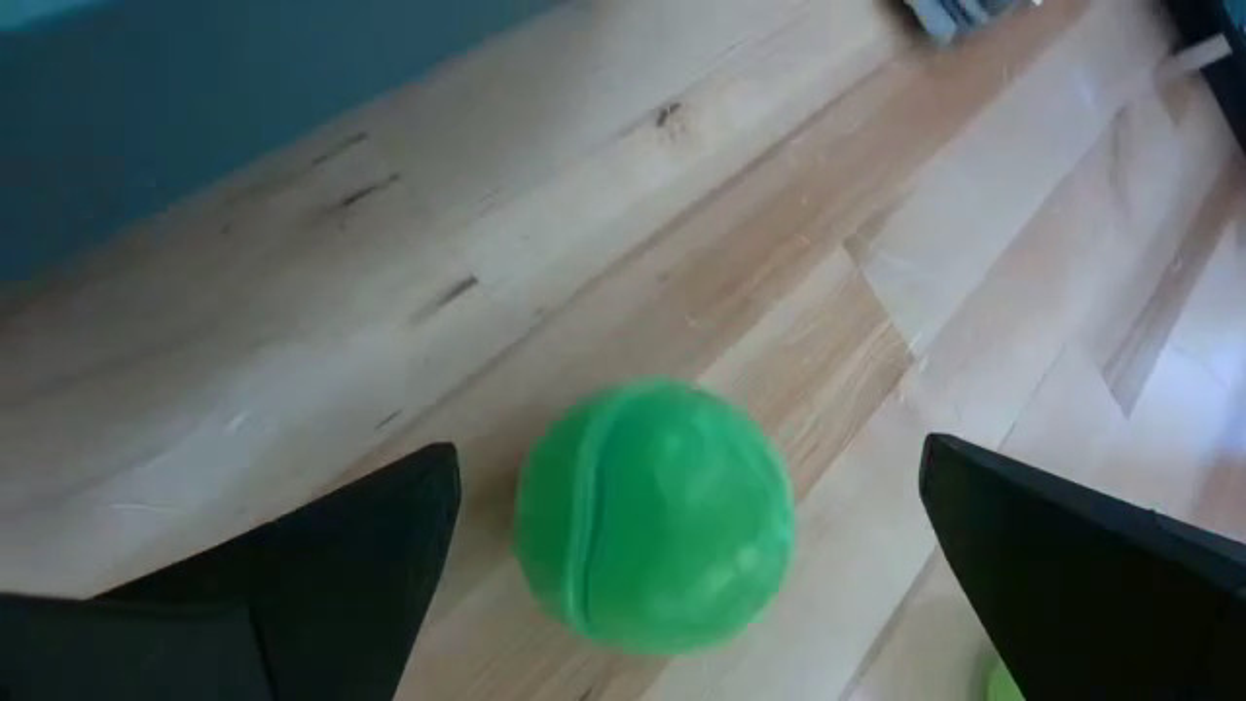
[INFO] gripper opening for the green ball: 5.4 cm
[INFO] the green ball camera range: 10.8 cm
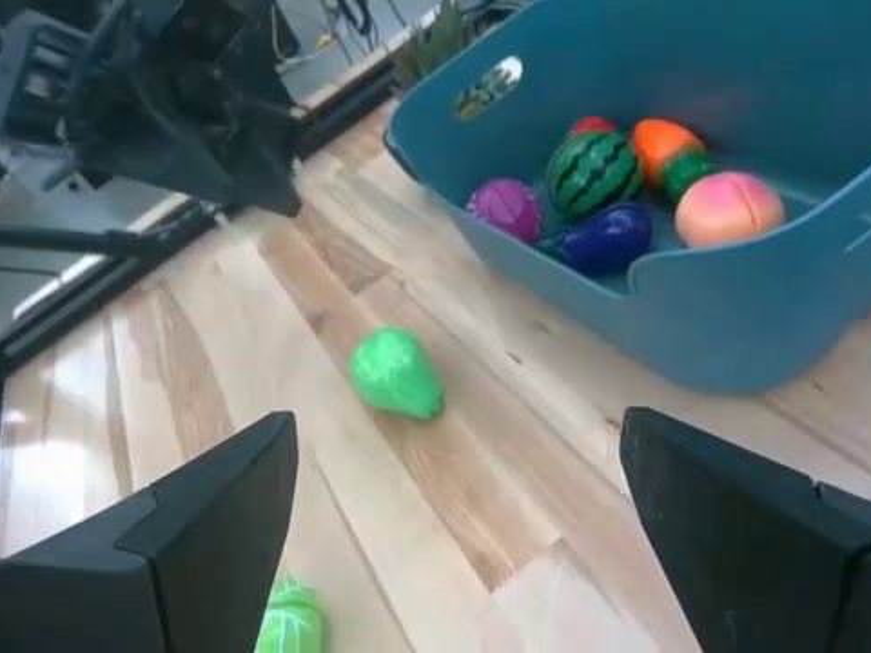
[INFO] gripper opening for the striped watermelon: 5.7 cm
[INFO] the striped watermelon camera range: 37.0 cm
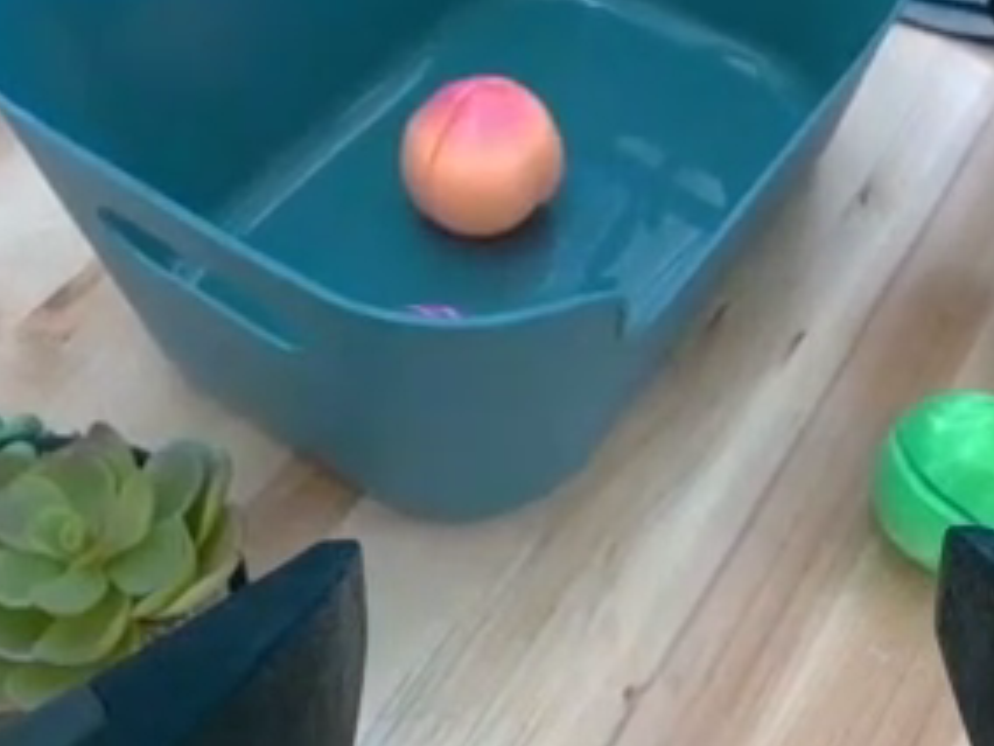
[INFO] gripper opening for the peach: 5.4 cm
[INFO] the peach camera range: 36.6 cm
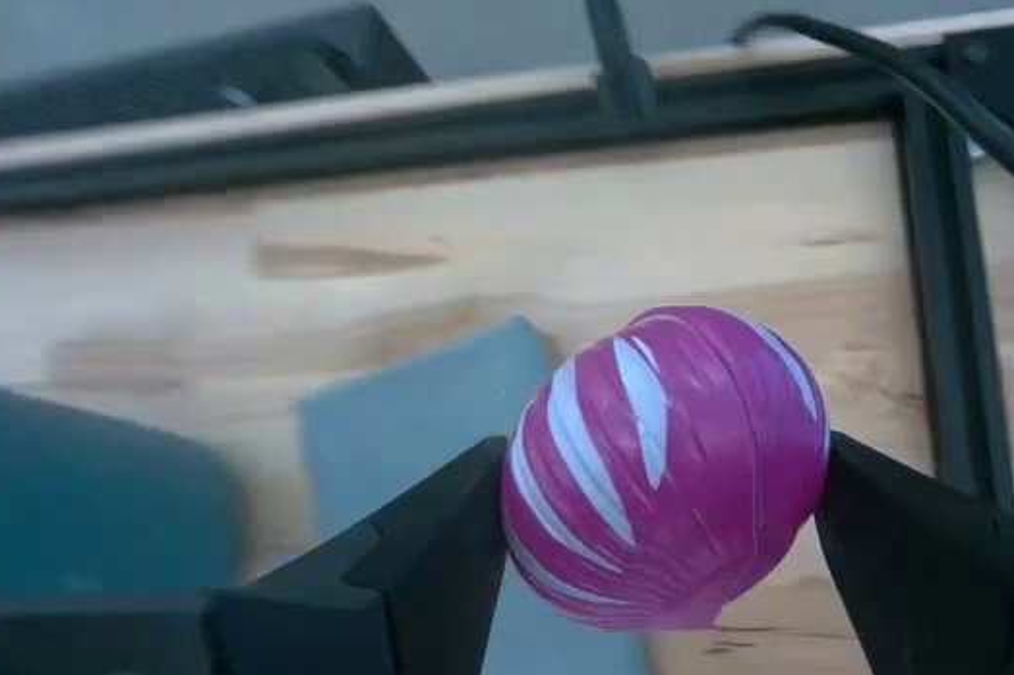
[INFO] gripper opening for the magenta ball: 4.2 cm
[INFO] the grey slab camera range: 23.9 cm
